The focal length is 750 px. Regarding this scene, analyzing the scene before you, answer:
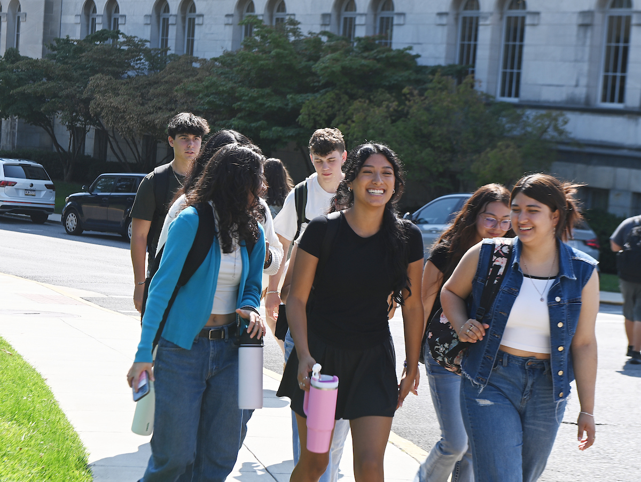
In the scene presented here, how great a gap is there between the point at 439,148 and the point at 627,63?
593 cm

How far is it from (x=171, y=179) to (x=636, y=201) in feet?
59.4

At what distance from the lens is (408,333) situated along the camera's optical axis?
3875 millimetres

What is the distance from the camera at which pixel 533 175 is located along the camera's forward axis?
3627mm

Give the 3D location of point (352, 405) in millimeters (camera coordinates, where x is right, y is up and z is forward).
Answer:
(155, -790, 3605)

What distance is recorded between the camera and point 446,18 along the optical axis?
24625mm

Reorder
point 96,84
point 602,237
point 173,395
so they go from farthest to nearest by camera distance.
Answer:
point 96,84 → point 602,237 → point 173,395

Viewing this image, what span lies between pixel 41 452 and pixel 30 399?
1001mm

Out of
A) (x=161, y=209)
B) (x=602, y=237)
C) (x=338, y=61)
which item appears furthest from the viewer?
(x=338, y=61)

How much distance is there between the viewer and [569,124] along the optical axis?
21.7 metres

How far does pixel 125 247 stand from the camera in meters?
18.9

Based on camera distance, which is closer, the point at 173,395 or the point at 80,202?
the point at 173,395

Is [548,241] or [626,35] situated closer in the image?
[548,241]

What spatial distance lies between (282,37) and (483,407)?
886 inches

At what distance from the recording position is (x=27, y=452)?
167 inches

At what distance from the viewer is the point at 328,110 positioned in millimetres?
22359

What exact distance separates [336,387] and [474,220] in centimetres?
145

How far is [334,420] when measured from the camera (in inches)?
135

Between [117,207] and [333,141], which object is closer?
[333,141]

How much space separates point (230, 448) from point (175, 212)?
4.15 feet

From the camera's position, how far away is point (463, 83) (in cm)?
2091

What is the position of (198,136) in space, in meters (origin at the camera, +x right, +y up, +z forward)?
(-0.84, 0.72, 5.16)

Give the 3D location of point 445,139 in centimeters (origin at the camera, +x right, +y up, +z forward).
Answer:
(335, 271, 2006)
